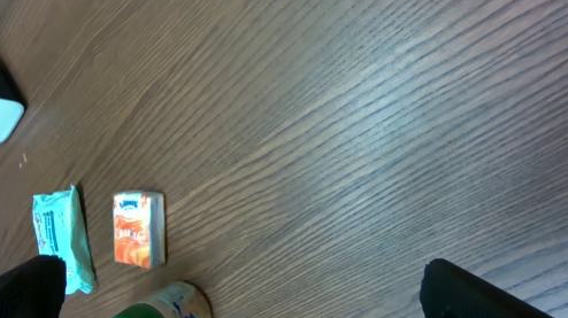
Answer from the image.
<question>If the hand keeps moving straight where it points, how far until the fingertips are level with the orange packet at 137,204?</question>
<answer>9.7 inches</answer>
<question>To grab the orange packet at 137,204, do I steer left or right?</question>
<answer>Left</answer>
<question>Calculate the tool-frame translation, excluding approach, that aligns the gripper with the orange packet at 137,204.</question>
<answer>Left by 4.4 inches, then down by 5.8 inches</answer>
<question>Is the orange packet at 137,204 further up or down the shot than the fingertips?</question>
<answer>Up</answer>
